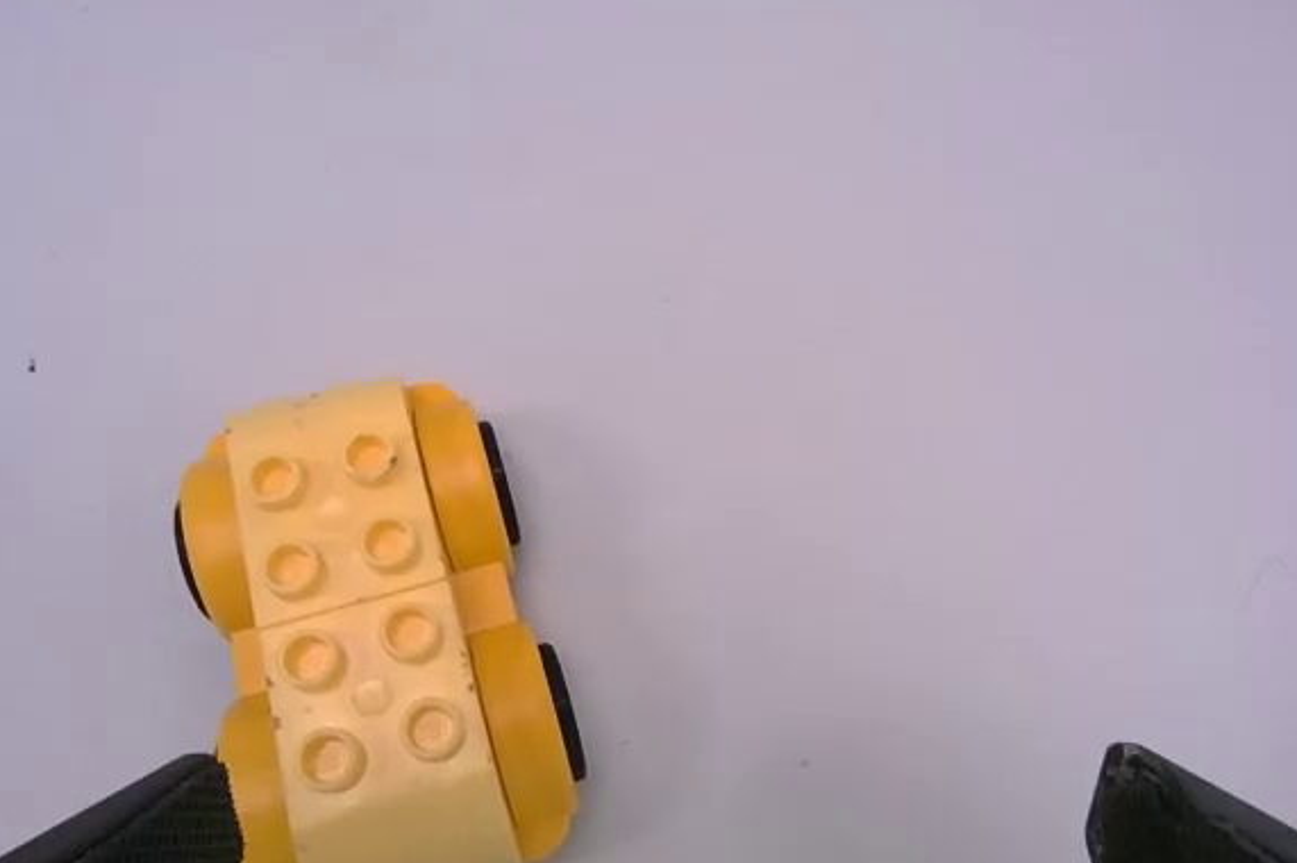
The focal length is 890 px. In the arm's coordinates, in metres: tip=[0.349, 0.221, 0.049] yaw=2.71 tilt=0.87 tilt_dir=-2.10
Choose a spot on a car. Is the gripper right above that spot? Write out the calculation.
Car: pixel (382, 646)
Going straight down, the gripper lands at: (614, 828)
Offset right in the picture ≈ -0.040 m
Offset up in the picture ≈ 0.025 m
Picture right, in the arm's axes = (cos(yaw), sin(yaw)) = (cos(2.71), sin(2.71)) = (-0.908, 0.418)
Picture up, in the arm's axes = (-sin(yaw), cos(yaw)) = (-0.418, -0.908)
Move = offset right × picture right + offset up × picture up = -0.040 × (-0.908, 0.418) + 0.025 × (-0.418, -0.908) = (0.026, -0.039) m
Goal = tip + move = (0.349, 0.221) + (0.026, -0.039) = (0.375, 0.182) m
Length of the move = √(0.026² + (-0.039)²) = 0.047 m
Lined up (within 0.02 m)? 0.047 ≥ 0.02, so no
